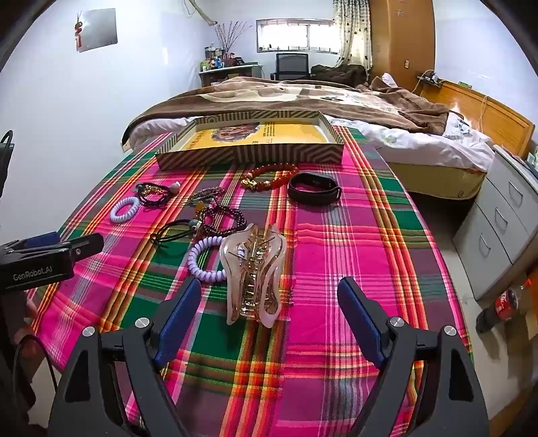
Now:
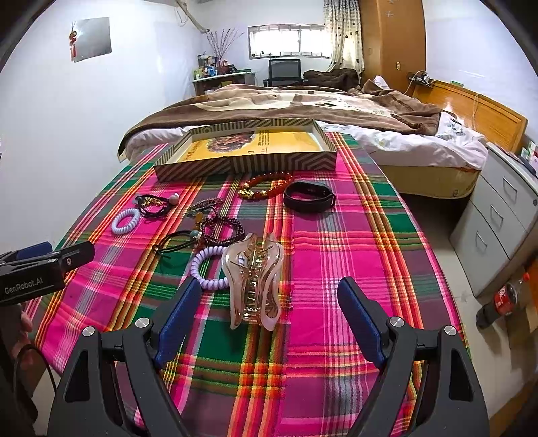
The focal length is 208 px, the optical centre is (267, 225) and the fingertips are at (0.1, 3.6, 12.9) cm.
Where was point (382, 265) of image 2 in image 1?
[388, 262]
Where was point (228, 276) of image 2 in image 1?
[226, 268]
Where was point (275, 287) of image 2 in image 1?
[275, 281]
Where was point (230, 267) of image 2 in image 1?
[229, 259]
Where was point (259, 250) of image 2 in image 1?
[260, 241]
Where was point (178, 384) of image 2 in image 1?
[170, 380]
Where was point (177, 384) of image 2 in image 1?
[170, 380]
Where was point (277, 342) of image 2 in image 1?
[276, 339]
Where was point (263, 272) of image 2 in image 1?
[263, 265]
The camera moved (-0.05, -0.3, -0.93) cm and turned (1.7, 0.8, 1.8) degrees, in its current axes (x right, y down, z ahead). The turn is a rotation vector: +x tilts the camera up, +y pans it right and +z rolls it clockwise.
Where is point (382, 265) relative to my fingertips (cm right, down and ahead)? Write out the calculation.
Same point in image 1: (388, 262)
Lens distortion: too large to triangulate
Depth by eye ≈ 18.7 cm
Right of the camera ≈ 11.9 cm
Down from the camera ≈ 4.1 cm
Offset = (right, down, depth) - fingertips = (11.9, 4.1, 18.7) - (0.1, 3.6, 12.9) = (11.8, 0.5, 5.8) cm
Between the fingers? no
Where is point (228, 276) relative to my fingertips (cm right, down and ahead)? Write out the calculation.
Same point in image 1: (226, 268)
Lens distortion: small
Corrected for the turn = (226, 268) rotated by (-1.7, -0.8, -1.8) degrees = (224, 276)
Disparity in x = 224 - 228 = -4 px, too small to triangulate
Depth by eye ≈ 14.1 cm
Right of the camera ≈ -2.7 cm
Down from the camera ≈ 3.6 cm
Offset = (right, down, depth) - fingertips = (-2.7, 3.6, 14.1) - (0.1, 3.6, 12.9) = (-2.8, 0.0, 1.2) cm
Between the fingers? maybe
